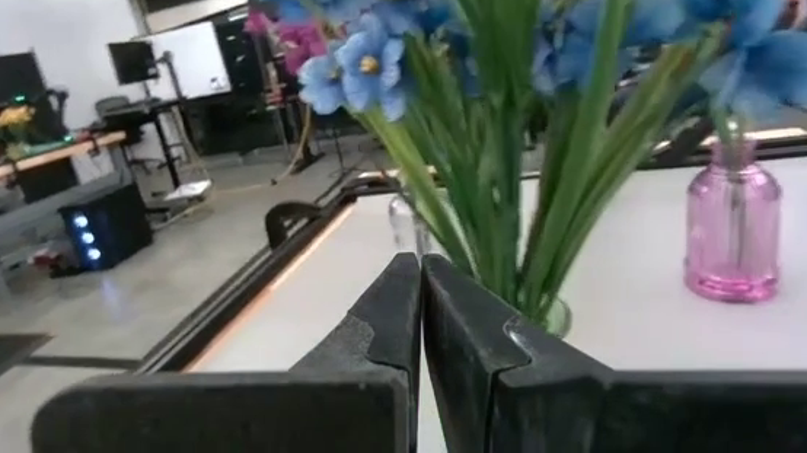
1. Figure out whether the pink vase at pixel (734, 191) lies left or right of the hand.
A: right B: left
A
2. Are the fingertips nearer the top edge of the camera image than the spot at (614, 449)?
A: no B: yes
B
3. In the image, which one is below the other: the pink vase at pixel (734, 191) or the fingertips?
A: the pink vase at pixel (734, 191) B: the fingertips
B
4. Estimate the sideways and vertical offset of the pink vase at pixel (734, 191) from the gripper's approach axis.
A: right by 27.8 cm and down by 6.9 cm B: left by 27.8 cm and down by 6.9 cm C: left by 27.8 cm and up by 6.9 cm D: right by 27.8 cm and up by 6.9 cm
A
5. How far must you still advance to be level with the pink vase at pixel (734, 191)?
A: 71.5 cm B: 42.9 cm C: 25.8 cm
C
